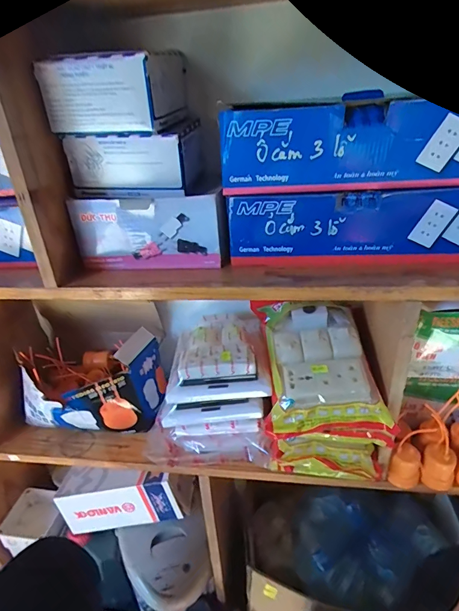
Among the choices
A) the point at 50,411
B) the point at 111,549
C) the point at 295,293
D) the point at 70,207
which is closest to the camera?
the point at 295,293

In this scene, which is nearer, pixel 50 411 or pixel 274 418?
pixel 274 418

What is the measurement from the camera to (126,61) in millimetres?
354

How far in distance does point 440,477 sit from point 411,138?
16.76 inches

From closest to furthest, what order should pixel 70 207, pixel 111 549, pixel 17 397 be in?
pixel 70 207 → pixel 17 397 → pixel 111 549

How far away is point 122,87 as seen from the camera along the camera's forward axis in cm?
36.6

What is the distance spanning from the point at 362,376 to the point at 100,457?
16.81 inches

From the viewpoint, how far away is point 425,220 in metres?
0.398

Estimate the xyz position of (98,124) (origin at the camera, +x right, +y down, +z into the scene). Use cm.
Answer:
(-13.9, -19.3, 39.1)

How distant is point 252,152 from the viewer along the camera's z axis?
0.382 m

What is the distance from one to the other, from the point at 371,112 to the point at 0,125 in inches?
13.70

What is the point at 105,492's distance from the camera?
689 millimetres

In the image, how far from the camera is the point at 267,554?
710mm

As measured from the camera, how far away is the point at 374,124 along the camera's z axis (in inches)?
14.05

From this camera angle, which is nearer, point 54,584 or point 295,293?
point 295,293

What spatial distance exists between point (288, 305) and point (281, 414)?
0.554 feet

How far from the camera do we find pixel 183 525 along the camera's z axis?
695mm

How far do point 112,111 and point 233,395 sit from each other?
36.4cm

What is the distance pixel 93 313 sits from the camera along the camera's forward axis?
2.095 feet

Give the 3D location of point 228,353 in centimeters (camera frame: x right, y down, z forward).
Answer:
(-0.1, 6.5, 49.6)

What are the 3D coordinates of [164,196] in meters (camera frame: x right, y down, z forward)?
(-0.076, -0.126, 0.426)

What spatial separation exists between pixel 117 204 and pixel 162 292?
0.116 metres

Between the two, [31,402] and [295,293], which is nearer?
[295,293]
